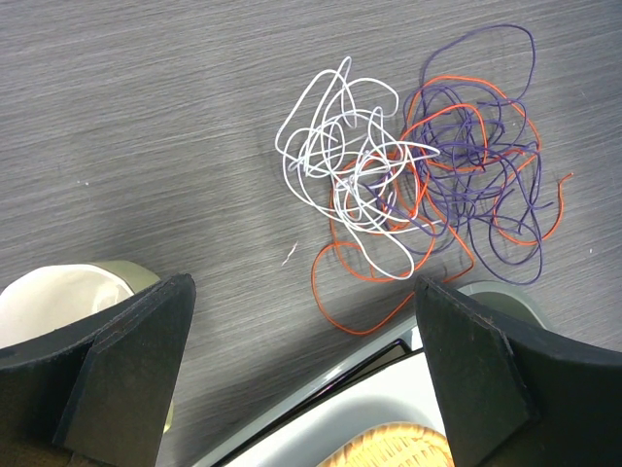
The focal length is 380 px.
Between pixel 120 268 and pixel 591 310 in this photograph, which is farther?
pixel 591 310

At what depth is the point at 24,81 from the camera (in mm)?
300

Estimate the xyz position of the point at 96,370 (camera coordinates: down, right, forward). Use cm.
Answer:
(2.9, -4.6, 8.1)

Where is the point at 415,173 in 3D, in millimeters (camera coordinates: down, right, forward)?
(-53, 88, 326)

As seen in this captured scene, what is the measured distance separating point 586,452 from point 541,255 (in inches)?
14.26

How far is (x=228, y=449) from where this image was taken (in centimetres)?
26.0

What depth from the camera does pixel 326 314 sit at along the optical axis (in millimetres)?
338

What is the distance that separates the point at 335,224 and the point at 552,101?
10.18 inches

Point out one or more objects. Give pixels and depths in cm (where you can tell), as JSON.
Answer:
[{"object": "table", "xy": [146, 116], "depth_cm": 31.6}, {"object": "tray", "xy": [321, 388]}, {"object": "pale cup", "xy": [59, 292], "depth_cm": 23.5}]

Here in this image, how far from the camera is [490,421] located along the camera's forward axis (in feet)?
0.289

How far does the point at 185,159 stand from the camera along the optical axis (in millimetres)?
321

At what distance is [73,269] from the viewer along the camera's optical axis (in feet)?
0.659

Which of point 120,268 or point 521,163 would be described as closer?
point 120,268

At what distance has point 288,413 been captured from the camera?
303 mm

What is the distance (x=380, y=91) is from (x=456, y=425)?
0.308 metres

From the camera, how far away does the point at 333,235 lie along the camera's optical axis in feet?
1.109

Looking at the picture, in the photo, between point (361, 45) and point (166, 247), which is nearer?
point (166, 247)

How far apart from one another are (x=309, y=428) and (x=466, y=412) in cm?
23.0
